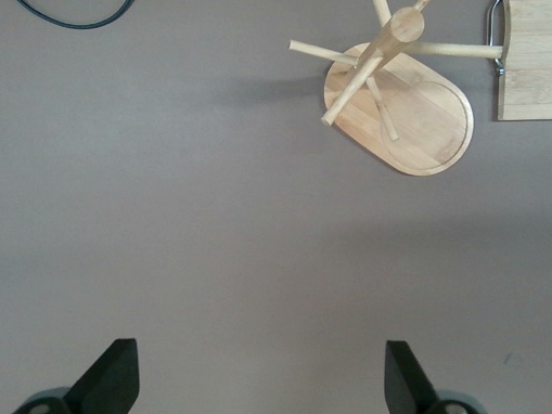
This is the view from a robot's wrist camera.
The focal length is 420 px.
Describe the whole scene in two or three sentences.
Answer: The view looks down on a plain grey surface, with two dark gripper fingers showing at the bottom edge. Near the top right is a wooden stand with a post and several pegs on a rounded base, beside part of a wooden board with a metal handle. A dark cable curves in at the top left.
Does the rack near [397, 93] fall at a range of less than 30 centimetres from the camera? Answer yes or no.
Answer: No.
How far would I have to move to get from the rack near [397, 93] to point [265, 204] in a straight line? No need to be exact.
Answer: 24 centimetres.
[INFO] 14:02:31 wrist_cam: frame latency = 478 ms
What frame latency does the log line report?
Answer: 478 ms
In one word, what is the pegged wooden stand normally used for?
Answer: Hanging
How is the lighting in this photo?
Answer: Soft and fairly dim, with faint shadows
